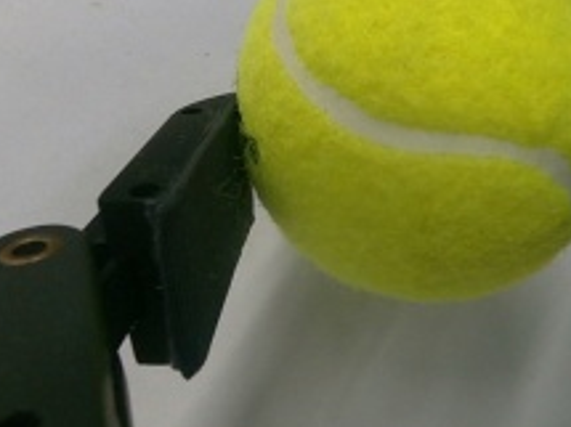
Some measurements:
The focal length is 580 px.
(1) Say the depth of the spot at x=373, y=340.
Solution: 5.3 inches.
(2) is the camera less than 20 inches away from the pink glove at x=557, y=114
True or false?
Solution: This photo doesn't show any pink glove.
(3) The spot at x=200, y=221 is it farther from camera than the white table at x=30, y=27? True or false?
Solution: False.
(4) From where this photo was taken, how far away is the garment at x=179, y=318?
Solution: I can't spot any garment.
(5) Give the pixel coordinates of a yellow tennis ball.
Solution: x=439, y=96
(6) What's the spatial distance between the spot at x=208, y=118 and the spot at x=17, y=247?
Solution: 1.3 inches.
